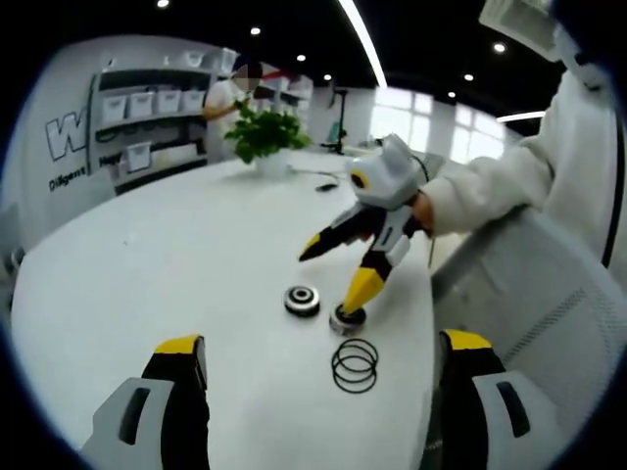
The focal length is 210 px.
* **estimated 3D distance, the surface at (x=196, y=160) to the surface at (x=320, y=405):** 266.9 cm
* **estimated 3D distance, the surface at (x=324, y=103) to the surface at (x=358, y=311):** 553.9 cm
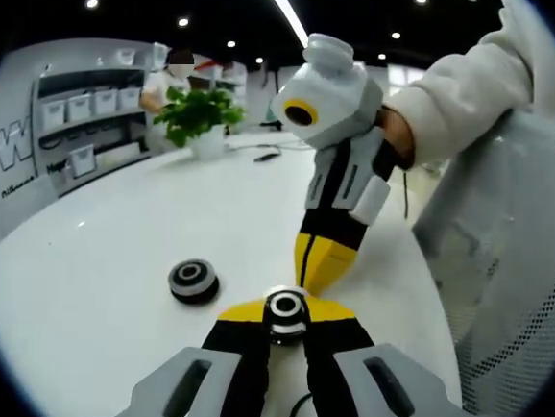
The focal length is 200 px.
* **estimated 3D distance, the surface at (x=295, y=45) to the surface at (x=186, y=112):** 469.3 cm
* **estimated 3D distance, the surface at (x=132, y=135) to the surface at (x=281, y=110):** 292.6 cm
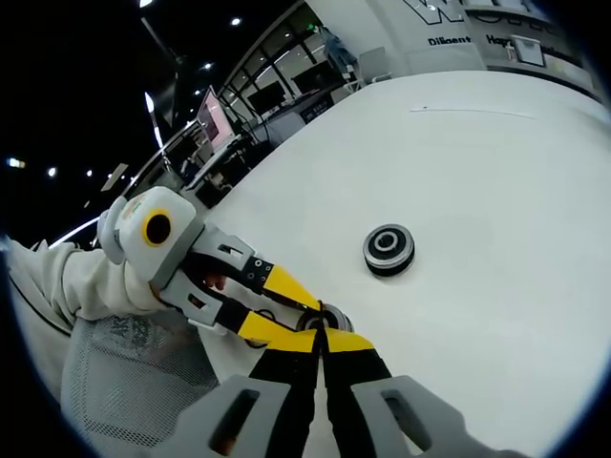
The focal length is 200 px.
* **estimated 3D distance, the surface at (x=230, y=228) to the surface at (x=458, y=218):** 38.3 cm
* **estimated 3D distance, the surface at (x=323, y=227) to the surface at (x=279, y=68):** 447.4 cm
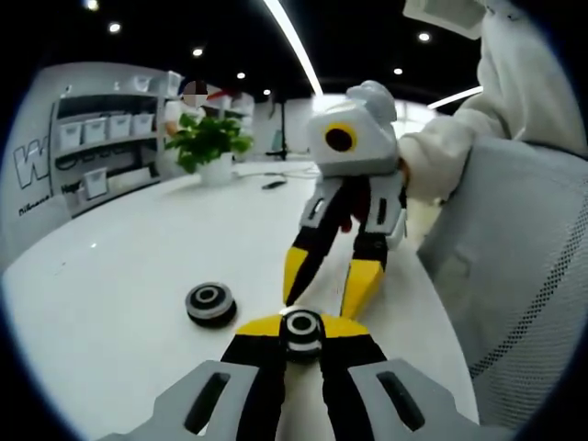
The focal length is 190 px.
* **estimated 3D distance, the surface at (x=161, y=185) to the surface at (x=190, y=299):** 106.1 cm
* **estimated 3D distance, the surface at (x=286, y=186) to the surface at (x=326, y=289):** 49.3 cm
